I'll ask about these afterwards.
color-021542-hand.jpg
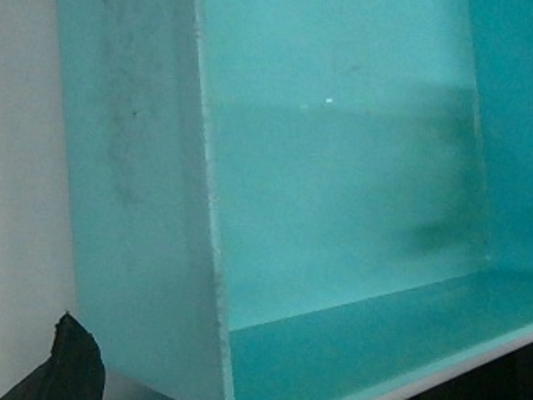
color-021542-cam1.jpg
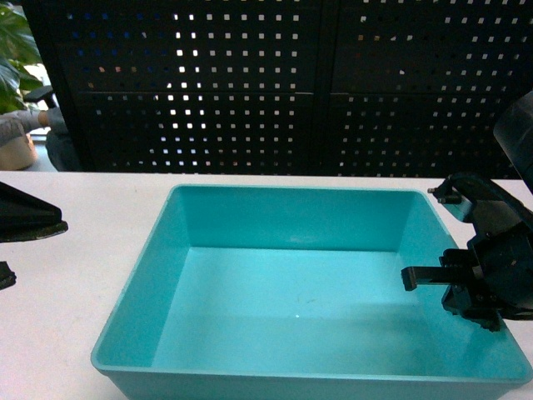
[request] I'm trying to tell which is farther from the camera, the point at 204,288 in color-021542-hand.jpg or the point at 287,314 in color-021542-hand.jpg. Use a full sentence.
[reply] In terms of distance to the camera, between the point at 204,288 in color-021542-hand.jpg and the point at 287,314 in color-021542-hand.jpg the larger belongs to the point at 287,314 in color-021542-hand.jpg.
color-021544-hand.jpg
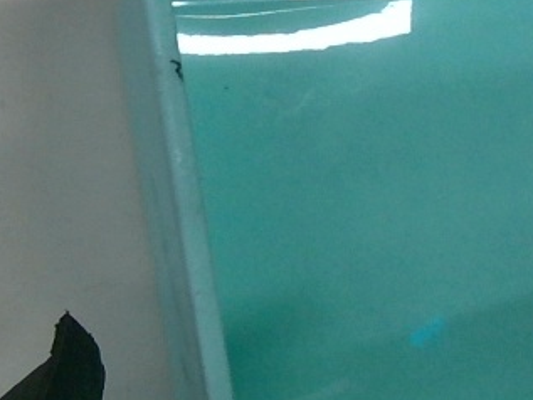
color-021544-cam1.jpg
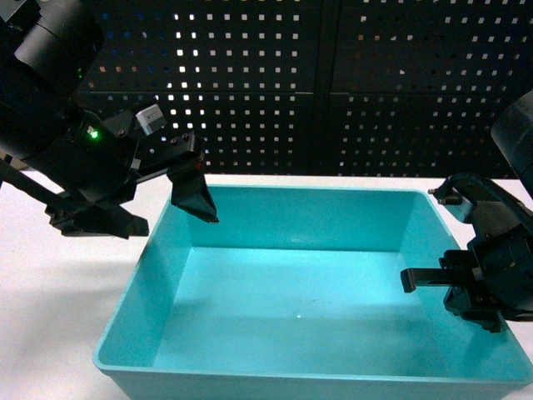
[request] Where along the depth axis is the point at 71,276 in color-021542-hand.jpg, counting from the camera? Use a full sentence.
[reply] The depth of the point at 71,276 in color-021542-hand.jpg is 25.9 cm.
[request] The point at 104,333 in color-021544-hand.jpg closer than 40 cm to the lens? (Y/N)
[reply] Y
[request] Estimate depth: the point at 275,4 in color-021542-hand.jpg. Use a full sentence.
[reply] In camera coordinates, the point at 275,4 in color-021542-hand.jpg has a depth of 33.6 cm.
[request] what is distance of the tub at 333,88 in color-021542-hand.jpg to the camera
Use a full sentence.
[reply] The distance from the camera to the tub at 333,88 in color-021542-hand.jpg is 36.1 cm.
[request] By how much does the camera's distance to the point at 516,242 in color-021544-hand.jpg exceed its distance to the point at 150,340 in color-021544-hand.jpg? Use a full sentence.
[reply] Depth-wise, the point at 516,242 in color-021544-hand.jpg exceeds the point at 150,340 in color-021544-hand.jpg by 3.5 cm.
